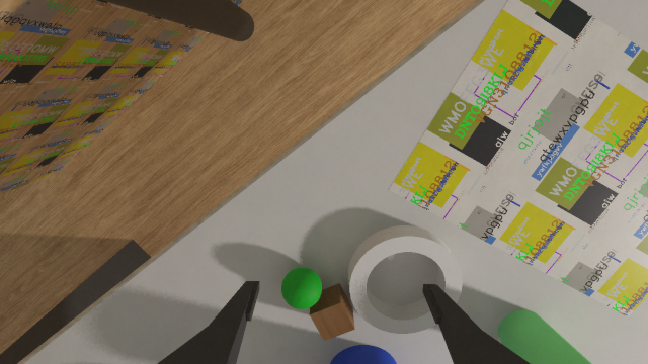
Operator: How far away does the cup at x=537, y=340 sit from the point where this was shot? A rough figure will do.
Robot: Roughly 34 cm
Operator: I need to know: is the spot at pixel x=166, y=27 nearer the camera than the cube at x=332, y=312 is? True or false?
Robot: False
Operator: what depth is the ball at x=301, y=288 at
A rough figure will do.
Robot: Roughly 34 cm
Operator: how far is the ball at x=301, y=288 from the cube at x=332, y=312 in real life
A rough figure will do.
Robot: Roughly 4 cm
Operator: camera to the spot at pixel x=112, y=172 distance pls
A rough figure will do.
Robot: Roughly 124 cm
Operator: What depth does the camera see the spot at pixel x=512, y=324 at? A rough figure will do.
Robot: Roughly 37 cm
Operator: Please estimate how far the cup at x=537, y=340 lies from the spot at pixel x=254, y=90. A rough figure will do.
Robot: Roughly 102 cm
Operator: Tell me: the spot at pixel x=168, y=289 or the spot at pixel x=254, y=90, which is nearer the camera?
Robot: The spot at pixel x=168, y=289
